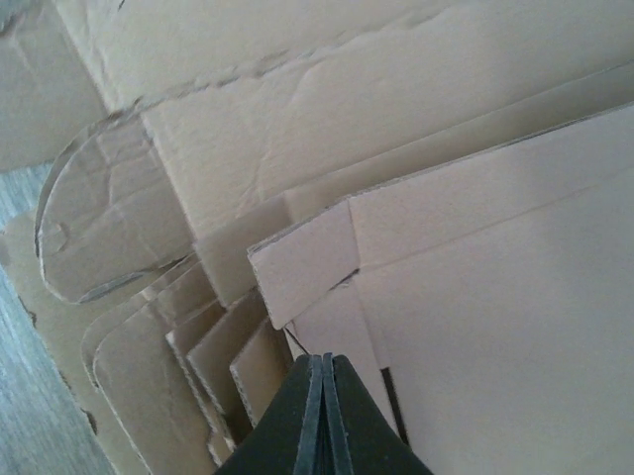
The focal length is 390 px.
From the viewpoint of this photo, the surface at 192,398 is 5 inches away.
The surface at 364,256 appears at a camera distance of 5 inches.
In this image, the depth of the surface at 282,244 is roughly 4 inches.
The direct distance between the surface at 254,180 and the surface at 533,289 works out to 5 inches.
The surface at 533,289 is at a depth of 6 inches.
